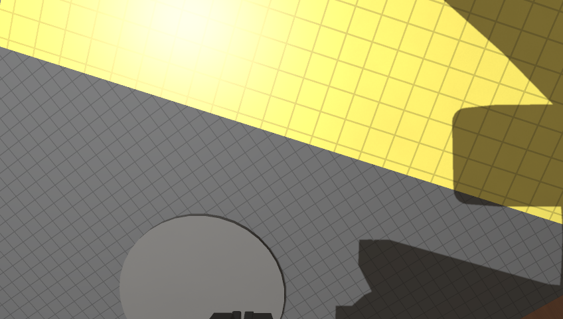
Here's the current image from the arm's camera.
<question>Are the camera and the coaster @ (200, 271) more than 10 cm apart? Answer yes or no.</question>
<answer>Yes.</answer>
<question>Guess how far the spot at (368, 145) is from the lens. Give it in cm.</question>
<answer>25.7 cm.</answer>
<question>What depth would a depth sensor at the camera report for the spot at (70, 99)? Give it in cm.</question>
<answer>25.7 cm.</answer>
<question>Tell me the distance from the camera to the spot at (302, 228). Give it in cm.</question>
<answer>27.0 cm.</answer>
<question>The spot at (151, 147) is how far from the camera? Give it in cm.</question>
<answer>26.2 cm.</answer>
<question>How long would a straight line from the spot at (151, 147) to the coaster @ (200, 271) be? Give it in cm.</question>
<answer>8.1 cm.</answer>
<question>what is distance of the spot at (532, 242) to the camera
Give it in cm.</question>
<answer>26.8 cm.</answer>
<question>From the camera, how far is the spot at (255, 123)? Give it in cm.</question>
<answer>25.6 cm.</answer>
